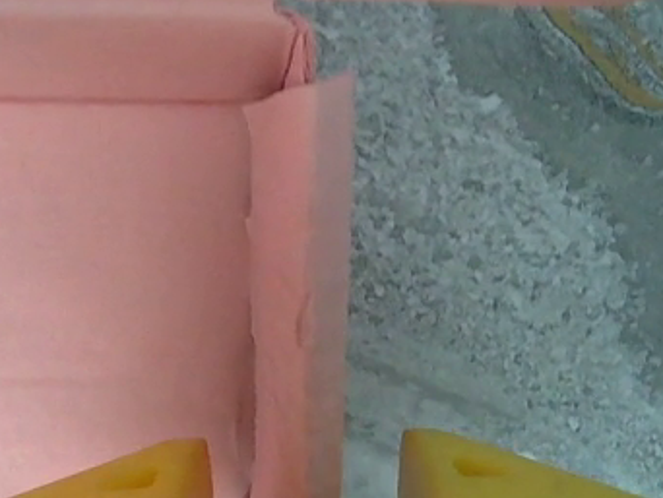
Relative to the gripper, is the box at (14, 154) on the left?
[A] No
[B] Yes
[B] Yes

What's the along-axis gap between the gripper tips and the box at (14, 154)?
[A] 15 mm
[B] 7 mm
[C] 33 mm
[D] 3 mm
[C] 33 mm

